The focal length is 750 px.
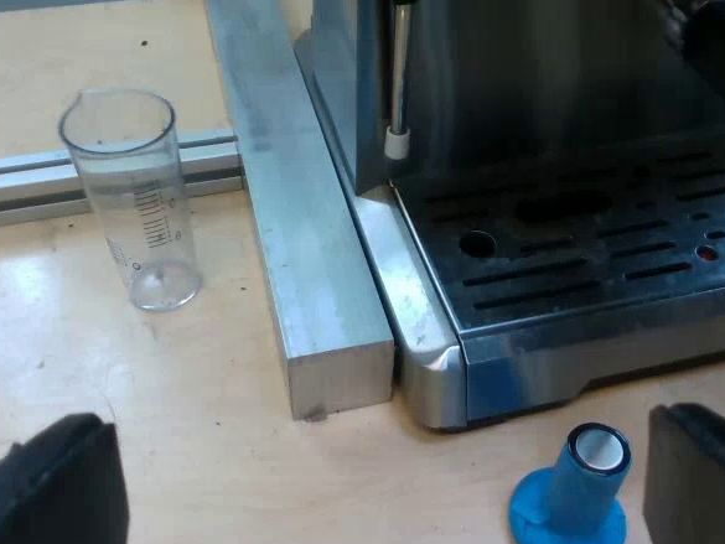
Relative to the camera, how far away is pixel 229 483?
13.90 inches

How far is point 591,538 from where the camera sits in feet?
1.036

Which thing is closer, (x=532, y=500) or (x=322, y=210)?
(x=532, y=500)

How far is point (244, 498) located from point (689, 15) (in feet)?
0.887

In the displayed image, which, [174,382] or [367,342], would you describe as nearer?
[367,342]

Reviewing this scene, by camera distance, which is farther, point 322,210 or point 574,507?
point 322,210

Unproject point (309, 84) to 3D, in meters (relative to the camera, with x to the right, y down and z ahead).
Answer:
(-0.035, -0.122, 0.495)

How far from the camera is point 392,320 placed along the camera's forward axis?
14.15 inches

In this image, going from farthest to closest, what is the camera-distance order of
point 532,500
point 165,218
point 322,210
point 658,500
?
1. point 322,210
2. point 165,218
3. point 532,500
4. point 658,500

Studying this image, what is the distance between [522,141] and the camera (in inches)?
16.57

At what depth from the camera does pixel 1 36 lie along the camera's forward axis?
2.067ft

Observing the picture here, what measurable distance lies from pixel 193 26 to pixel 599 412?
46.3 centimetres

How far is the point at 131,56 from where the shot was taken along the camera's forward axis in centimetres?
61.0

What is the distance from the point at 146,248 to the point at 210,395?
0.082m

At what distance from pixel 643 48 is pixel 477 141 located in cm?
9.6

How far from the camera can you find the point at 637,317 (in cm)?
35.6

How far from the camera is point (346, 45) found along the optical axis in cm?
38.4

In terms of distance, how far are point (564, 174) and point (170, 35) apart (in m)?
0.371

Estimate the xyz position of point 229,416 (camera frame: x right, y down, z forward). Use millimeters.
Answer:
(-67, 73, 379)

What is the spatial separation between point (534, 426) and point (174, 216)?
0.694ft

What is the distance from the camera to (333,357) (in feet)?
1.139

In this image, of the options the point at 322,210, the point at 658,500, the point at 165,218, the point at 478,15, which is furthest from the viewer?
the point at 322,210

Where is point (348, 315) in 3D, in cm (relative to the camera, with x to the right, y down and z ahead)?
(-0.7, 2.1, 35.9)
